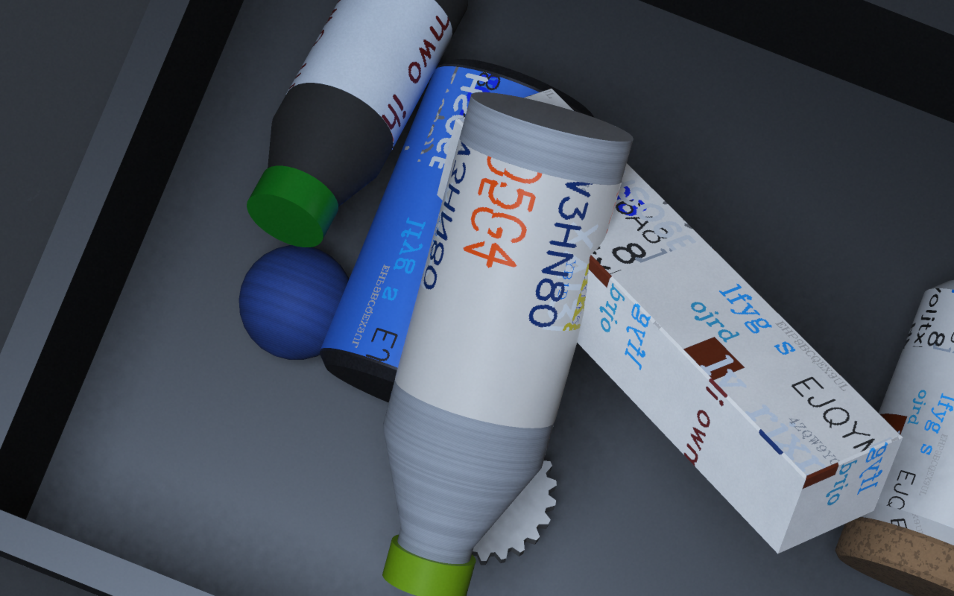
Between the box at (725, 372) and pixel (676, 459), the lens is nearest to the box at (725, 372).
Along the camera's viewing axis, the bottle at (348, 110) is 117 cm out.
The camera is separated from the ball at (291, 300) by 120 cm.
Pixel (259, 580) appears at a camera distance of 123 cm.
The Euclidean distance from the box at (725, 372) to pixel (659, 295) measures 4 cm.
